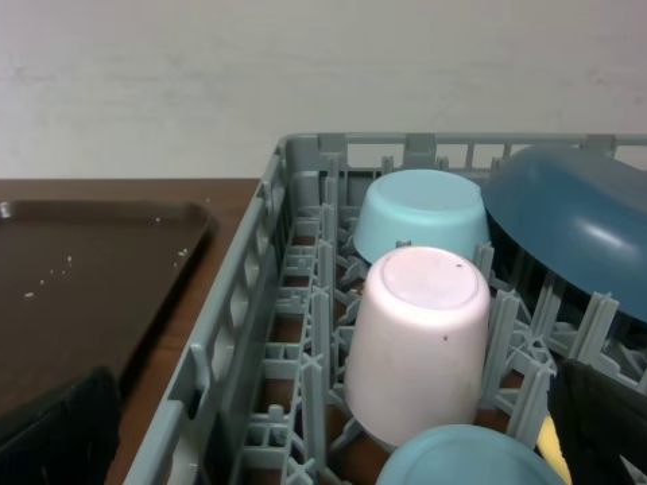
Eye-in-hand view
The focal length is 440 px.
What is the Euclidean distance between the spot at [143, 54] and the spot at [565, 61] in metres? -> 0.520 m
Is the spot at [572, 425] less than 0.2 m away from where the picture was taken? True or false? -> true
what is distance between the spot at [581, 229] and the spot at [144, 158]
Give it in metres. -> 0.547 m
